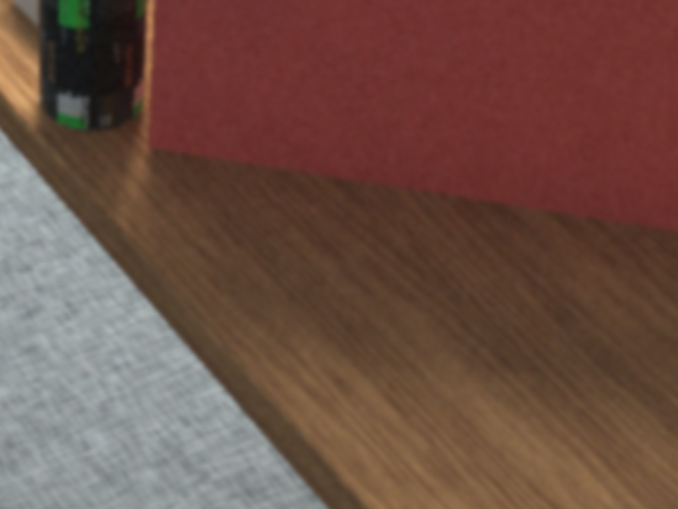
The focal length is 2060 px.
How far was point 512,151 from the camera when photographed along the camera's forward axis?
1.221 metres

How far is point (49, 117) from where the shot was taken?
1265 millimetres

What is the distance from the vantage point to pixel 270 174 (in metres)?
1.247

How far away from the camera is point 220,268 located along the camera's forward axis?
3.847 feet

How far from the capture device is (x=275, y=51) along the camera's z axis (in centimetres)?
120.2
